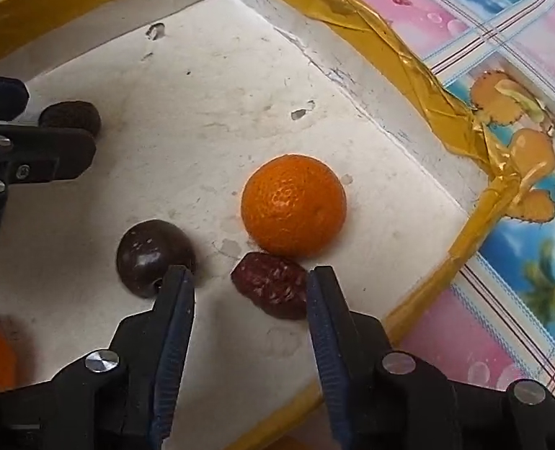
**Question:** How far back from the lens is the surface at (376,104) (meters)?
**Answer:** 0.185

**Question:** What is the depth value of the surface at (339,196) (meters)?
**Answer:** 0.145

**Question:** depth of the surface at (549,305)
[meters]
**Answer:** 0.165

**Question:** 0.17 meters — is the surface at (408,3) closer than that to the camera? (Y/N)
**Answer:** N

